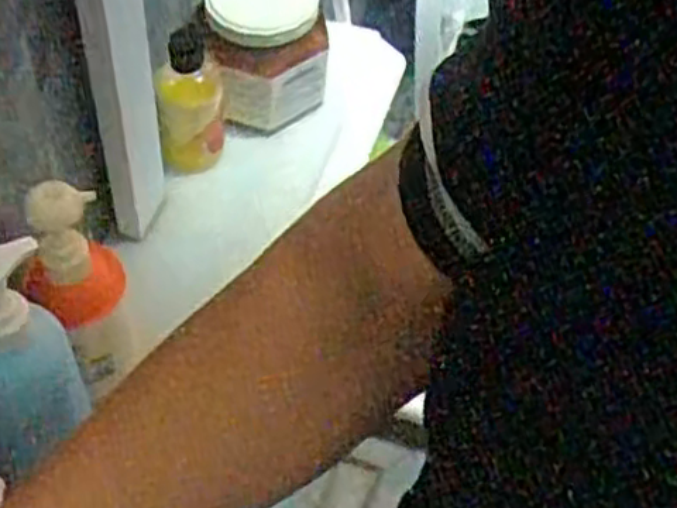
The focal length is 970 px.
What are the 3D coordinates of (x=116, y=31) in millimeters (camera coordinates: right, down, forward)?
(-246, -247, 1046)

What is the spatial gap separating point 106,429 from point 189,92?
0.406 meters

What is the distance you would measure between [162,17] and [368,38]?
0.247 meters

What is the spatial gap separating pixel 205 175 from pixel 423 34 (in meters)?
0.923

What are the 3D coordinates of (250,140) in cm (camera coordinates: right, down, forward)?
(-7.8, -10.1, 85.5)

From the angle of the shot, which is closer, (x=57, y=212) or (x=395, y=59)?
(x=57, y=212)

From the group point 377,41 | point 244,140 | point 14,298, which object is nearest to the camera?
point 14,298

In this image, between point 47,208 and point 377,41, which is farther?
point 377,41

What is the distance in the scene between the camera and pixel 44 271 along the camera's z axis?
571 mm

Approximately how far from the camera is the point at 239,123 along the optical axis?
83.6 cm

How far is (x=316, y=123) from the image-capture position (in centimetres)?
89.6

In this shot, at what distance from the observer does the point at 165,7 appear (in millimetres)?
1040

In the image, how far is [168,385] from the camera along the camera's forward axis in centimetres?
43.7

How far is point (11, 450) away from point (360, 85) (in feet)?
1.698

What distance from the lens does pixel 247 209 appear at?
0.882 meters

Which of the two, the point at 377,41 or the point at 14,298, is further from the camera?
the point at 377,41

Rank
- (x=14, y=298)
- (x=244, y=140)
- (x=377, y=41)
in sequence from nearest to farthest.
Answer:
(x=14, y=298), (x=244, y=140), (x=377, y=41)

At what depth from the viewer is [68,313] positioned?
60.3 centimetres

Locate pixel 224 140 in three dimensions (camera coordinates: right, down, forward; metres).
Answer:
(-0.099, -0.099, 0.837)

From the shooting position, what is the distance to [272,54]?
2.676ft

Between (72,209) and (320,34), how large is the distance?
14.07 inches

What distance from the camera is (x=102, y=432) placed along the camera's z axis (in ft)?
1.425

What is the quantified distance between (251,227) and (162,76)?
0.182 meters
